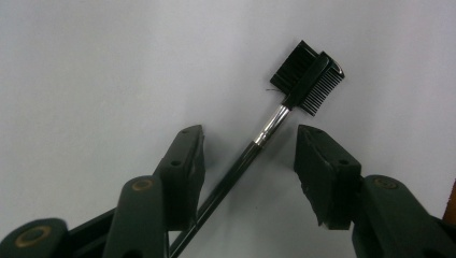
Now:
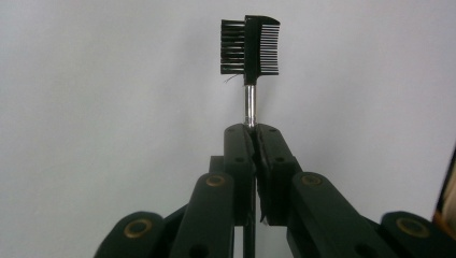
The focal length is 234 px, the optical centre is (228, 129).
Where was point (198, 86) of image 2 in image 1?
[118, 60]
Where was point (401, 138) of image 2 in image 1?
[420, 64]
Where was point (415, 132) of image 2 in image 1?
[442, 50]
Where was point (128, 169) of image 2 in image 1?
[64, 190]
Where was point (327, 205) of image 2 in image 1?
on the gripper
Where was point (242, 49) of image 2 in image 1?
moved
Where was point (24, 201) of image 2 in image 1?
out of view
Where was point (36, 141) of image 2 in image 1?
out of view
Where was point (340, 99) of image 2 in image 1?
[325, 27]
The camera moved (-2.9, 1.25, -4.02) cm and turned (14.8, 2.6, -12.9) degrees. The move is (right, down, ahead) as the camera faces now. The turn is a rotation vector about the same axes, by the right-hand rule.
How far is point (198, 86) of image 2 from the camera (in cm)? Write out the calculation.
Same point in image 1: (118, 60)
Lens distortion: small
Without the rotation = (118, 60) rotated by (-14.8, -2.6, 12.9) degrees = (122, 98)
Shift in x = 122 - 198 = -76 px
Pixels from centre = 122 - 228 = -106 px
Depth = (focal length * move right - pixels from centre * move ahead) / shift = (234 * (-2.9) - (-106) * (-4.02)) / (-76) = (-678.6 - 426.12) / (-76) = -1104.72 / (-76) = 14.5 cm
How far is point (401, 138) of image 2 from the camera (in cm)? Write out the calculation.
Same point in image 1: (420, 64)
Lens distortion: small
Without the rotation = (420, 64) rotated by (-14.8, -2.6, 12.9) degrees = (403, 167)
Shift in y = 167 - 138 = 29 px
Pixels from centre = 167 - 129 = 38 px
Depth = (focal length * move down - pixels from centre * move ahead) / shift = (234 * 1.25 - 38 * (-4.02)) / 29 = (292.5 - (-152.76)) / 29 = 445.26 / 29 = 15.4 cm
